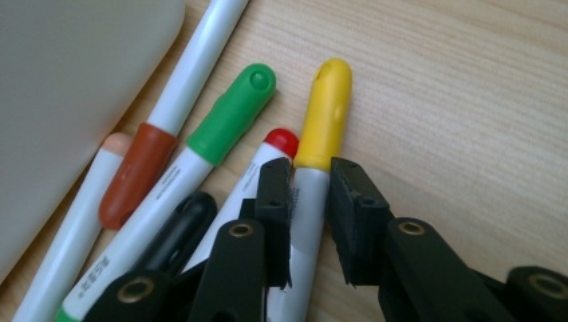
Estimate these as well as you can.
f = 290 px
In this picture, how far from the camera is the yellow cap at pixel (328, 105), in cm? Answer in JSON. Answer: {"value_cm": 9}
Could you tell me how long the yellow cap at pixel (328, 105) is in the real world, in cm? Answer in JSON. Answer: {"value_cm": 4}
